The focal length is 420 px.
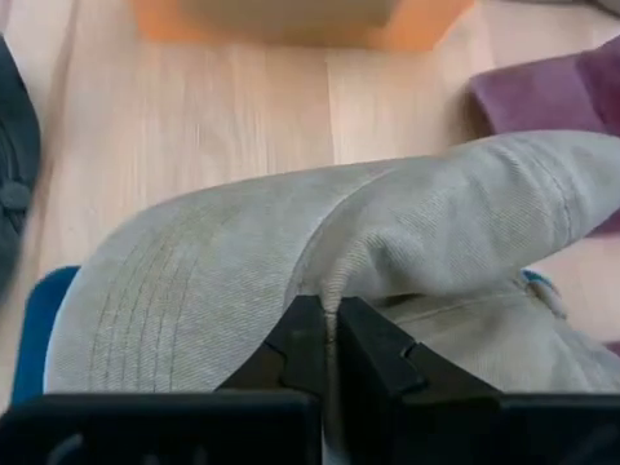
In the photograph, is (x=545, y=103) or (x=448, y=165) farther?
(x=545, y=103)

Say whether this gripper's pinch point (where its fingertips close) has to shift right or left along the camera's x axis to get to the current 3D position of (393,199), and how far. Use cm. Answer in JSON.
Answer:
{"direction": "right", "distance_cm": 2.1}

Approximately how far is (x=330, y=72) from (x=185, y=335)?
0.26 m

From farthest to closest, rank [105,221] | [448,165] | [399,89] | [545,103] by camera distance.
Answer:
1. [399,89]
2. [545,103]
3. [105,221]
4. [448,165]

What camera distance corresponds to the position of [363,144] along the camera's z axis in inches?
12.01

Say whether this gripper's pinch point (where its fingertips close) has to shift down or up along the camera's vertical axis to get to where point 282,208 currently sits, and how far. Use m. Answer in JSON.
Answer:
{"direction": "up", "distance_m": 0.027}

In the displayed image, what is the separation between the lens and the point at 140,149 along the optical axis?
0.28 m

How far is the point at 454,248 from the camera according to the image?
129 mm

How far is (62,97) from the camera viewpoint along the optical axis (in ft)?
0.91

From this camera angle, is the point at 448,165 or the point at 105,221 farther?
the point at 105,221

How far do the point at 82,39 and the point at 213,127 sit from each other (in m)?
0.12

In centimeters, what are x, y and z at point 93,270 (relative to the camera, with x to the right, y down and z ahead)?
(-6.8, 1.2, 12.7)

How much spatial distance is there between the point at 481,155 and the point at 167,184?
0.645 ft

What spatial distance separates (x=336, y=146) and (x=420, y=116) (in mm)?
73

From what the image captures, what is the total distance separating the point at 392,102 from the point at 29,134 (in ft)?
0.82

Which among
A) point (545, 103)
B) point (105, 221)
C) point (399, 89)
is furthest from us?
point (399, 89)

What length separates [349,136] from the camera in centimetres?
30.5

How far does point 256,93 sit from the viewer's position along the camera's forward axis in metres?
0.30

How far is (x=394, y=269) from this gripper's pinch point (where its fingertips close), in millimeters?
24

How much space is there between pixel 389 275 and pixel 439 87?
10.22 inches

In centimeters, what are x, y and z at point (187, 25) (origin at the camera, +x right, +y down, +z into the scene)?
(-8.7, -14.8, 29.4)

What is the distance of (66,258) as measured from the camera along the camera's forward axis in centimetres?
24.3

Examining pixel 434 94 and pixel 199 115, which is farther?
pixel 434 94

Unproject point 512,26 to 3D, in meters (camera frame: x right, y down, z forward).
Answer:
(0.172, -0.176, 0.368)

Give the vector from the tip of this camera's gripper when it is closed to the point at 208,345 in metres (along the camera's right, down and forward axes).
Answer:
(-0.031, 0.011, 0.001)

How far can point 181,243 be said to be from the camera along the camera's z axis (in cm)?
12.9

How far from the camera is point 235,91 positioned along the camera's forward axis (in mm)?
302
